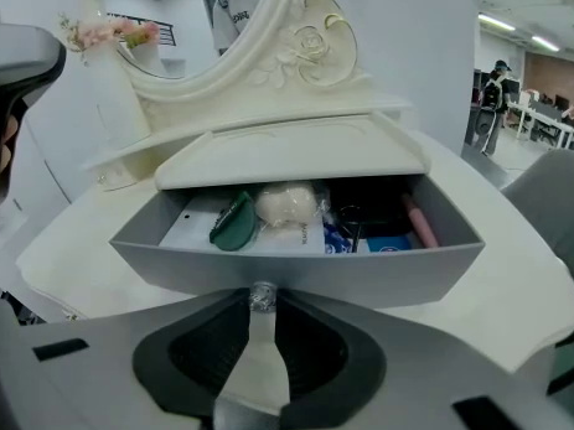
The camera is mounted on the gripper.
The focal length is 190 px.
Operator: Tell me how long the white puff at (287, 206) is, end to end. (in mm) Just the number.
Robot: 48
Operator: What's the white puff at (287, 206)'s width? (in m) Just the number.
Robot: 0.033
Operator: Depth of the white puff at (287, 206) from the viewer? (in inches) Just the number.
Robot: 5.7
